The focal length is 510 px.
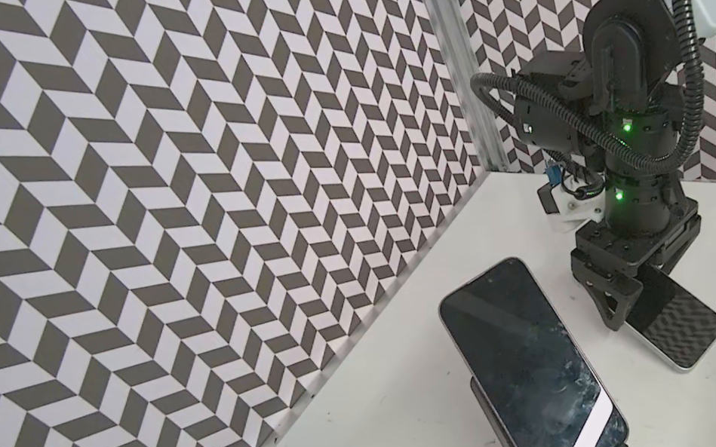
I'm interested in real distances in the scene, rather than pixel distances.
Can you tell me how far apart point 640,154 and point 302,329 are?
16.46 inches

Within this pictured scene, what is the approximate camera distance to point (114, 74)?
48.0 centimetres

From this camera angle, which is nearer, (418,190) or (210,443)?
(210,443)

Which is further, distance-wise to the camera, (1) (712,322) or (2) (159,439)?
(2) (159,439)

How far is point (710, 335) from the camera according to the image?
37.0 centimetres

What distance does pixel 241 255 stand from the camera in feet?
1.838

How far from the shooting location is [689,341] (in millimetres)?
374

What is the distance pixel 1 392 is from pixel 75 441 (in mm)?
64

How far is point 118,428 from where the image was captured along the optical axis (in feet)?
1.663

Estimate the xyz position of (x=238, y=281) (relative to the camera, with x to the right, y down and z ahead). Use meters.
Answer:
(-0.104, 0.056, 0.562)

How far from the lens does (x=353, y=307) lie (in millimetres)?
656

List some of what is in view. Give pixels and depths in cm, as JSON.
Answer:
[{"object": "black-and-white chevron wall", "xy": [84, 84], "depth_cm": 46.9}]

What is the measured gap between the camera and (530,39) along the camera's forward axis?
0.653 m

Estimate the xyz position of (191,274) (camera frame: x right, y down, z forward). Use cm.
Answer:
(-13.6, 4.6, 53.1)

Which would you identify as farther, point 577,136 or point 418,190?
point 418,190

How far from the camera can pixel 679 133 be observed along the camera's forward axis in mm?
301

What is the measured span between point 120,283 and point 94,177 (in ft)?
0.264

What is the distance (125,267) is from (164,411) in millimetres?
127
